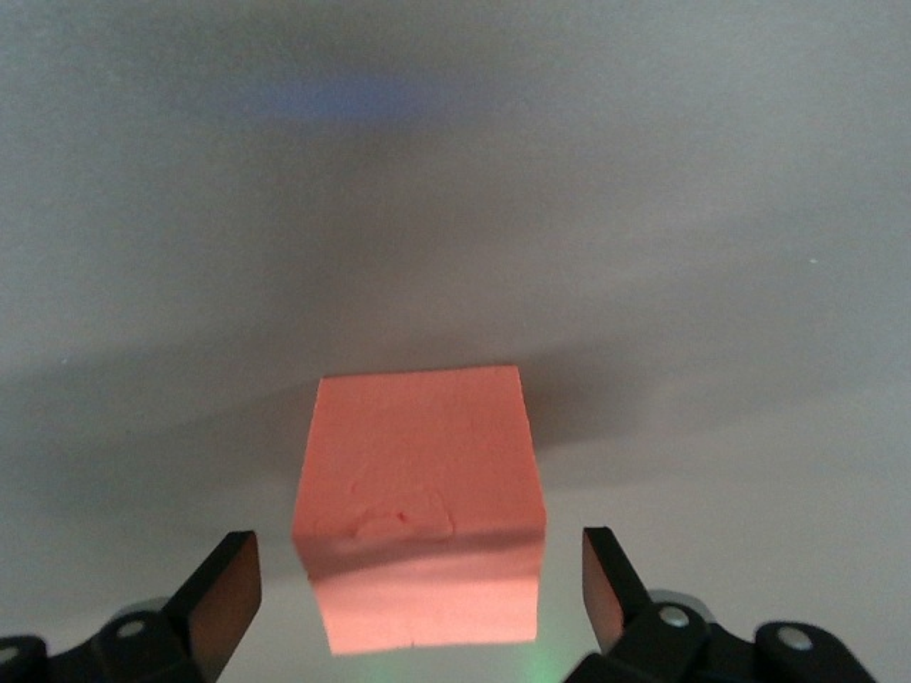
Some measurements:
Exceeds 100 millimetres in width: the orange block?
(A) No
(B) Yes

(A)

